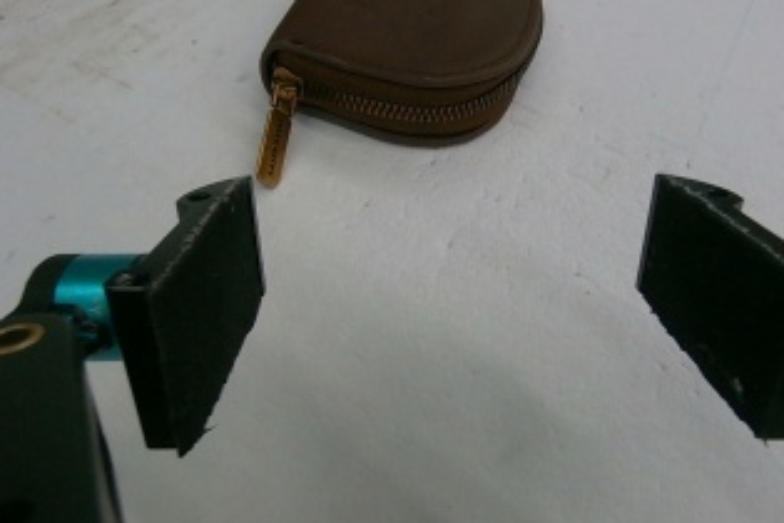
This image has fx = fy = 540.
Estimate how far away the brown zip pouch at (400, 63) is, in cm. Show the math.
Actual size ≈ 8.6 cm
Edges: (262, 63), (526, 63)
Size in pixels = 526 - 262 = 264 px
Depth = focal length · actual size / size in pixels = 540 · 8.6 / 264 = 17.6 cm
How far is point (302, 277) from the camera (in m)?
0.150
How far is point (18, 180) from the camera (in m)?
0.166
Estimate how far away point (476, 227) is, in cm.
16.3
